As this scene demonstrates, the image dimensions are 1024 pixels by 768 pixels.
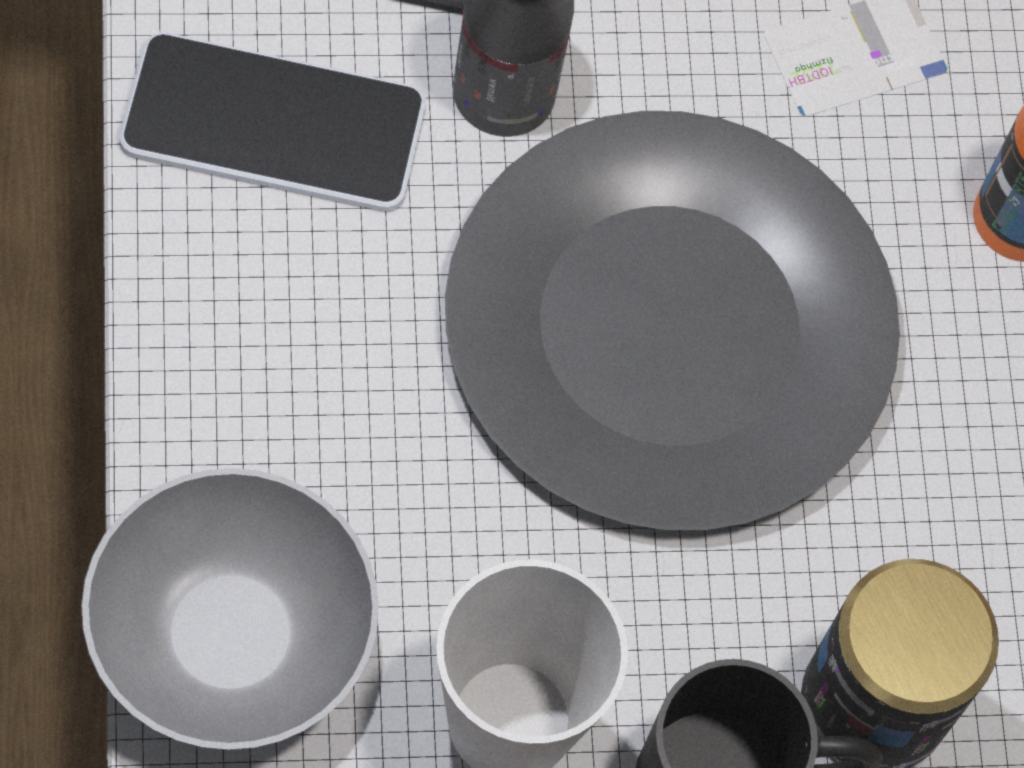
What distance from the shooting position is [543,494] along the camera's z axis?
156.6cm

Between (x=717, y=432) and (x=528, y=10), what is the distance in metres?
0.231

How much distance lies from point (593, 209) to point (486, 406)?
0.418ft

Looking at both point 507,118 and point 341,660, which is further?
point 507,118

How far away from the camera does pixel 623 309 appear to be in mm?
1604

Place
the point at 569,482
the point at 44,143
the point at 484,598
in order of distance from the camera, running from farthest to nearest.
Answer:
the point at 44,143 > the point at 569,482 > the point at 484,598

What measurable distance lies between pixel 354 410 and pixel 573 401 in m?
0.110

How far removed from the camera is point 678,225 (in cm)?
162.5

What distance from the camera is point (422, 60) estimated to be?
1.653 m

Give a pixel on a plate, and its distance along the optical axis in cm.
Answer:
[672, 320], 160.4 cm

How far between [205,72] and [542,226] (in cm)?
19.2

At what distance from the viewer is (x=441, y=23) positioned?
1.663m

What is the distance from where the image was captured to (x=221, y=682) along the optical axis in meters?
1.511

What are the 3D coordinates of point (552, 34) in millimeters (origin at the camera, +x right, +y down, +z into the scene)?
(20, -172, 1556)

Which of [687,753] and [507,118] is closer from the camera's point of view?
[687,753]

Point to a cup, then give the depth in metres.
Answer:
[528,663], 1.524 metres

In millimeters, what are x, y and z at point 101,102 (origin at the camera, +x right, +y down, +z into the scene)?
(-315, -216, 2424)

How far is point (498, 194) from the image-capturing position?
1.611m

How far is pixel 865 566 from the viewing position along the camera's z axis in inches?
61.68
